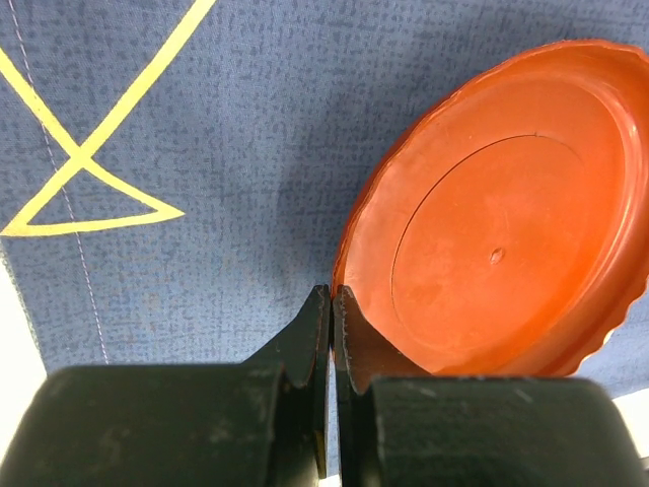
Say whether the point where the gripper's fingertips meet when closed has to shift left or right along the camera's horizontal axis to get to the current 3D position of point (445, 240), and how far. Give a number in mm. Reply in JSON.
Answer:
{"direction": "right", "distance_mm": 46}

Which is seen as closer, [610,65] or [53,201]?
[53,201]

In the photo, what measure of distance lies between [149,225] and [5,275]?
4.7 centimetres

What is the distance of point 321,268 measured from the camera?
6.40 inches

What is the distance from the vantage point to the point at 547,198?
169 mm

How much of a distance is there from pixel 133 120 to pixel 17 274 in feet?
0.21

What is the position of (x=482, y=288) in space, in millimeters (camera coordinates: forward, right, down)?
(181, 70, 20)

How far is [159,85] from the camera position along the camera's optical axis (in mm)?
111

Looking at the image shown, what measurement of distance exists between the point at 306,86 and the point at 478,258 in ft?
0.34

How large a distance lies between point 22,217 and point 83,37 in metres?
0.06

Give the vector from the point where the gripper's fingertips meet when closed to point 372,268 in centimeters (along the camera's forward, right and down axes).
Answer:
(0.4, 1.6, -1.0)

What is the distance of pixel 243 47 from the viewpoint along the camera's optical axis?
0.371ft

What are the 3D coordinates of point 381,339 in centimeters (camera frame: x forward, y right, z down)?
(9.4, 1.2, 2.3)

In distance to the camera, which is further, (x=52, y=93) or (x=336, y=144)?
(x=336, y=144)

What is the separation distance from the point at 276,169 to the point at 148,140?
4.0cm

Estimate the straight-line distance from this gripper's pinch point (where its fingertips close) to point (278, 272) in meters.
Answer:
0.02

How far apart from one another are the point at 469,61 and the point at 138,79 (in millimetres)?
106

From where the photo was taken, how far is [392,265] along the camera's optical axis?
0.16 m

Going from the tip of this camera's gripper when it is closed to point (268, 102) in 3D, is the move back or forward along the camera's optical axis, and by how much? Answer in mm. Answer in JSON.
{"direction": "back", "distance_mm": 26}

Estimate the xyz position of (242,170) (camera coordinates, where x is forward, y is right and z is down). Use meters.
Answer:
(0.131, -0.029, -0.024)

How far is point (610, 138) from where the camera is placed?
165 mm

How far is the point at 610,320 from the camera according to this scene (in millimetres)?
202

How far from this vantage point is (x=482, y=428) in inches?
1.21

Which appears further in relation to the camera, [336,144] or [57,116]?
[336,144]

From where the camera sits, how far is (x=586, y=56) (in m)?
0.14
